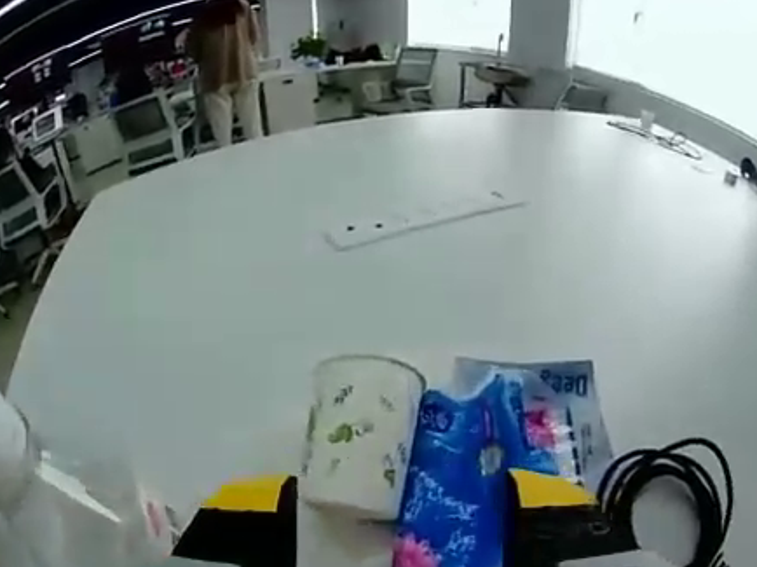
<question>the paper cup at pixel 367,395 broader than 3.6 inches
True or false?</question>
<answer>false</answer>
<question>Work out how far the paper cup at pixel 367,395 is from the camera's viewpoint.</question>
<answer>~7.0 inches</answer>
